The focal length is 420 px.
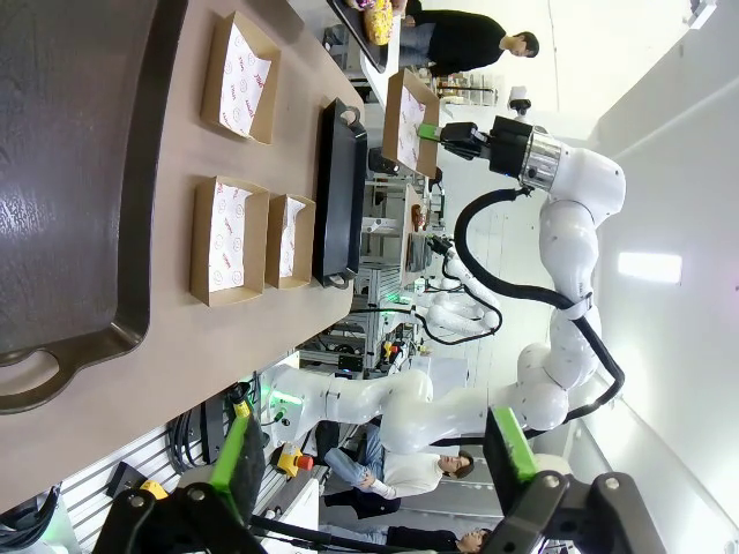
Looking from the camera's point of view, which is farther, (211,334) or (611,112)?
(611,112)

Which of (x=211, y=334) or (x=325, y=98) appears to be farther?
(x=325, y=98)

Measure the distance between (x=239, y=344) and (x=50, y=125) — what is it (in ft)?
1.29

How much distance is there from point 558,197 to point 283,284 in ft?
1.52

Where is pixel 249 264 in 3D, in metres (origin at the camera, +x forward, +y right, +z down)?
(0.560, -0.164, -0.025)

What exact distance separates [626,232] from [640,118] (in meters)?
1.11

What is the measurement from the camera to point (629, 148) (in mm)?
3338

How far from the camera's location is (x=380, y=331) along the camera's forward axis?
2546 millimetres

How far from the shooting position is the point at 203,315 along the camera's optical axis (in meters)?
0.47

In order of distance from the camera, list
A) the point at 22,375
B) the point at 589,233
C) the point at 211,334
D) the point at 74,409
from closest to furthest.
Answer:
the point at 22,375, the point at 74,409, the point at 211,334, the point at 589,233

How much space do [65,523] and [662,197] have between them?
3785 millimetres

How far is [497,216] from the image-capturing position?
475.8 centimetres

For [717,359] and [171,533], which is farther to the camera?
[717,359]

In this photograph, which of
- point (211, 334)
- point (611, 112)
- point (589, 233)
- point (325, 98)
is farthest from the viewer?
point (611, 112)

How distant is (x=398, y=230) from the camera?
8.918 feet

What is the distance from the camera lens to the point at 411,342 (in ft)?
10.18

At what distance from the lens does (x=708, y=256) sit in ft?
6.91

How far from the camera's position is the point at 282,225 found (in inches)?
23.64

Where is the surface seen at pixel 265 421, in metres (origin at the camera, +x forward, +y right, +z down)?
(0.947, -0.250, 0.333)

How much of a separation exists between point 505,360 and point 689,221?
262.8cm

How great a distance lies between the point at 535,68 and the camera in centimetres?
387.4

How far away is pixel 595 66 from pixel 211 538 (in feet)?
15.39

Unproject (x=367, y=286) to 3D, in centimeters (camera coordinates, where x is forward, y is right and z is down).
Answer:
(258.5, -0.8, 2.4)
